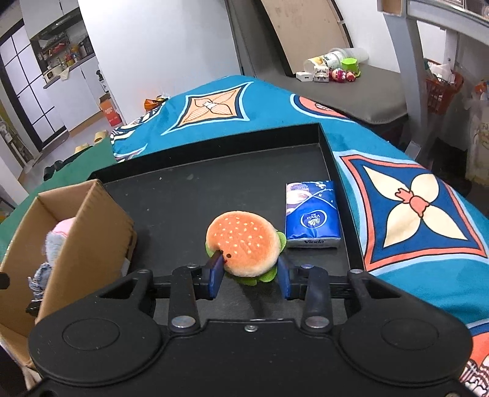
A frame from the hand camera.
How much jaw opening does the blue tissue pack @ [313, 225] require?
approx. 51 mm
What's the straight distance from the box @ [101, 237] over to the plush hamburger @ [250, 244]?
approx. 159 mm
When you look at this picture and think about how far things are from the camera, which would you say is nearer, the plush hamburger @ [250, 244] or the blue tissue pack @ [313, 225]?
the plush hamburger
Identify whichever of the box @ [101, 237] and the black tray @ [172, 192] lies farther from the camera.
the black tray
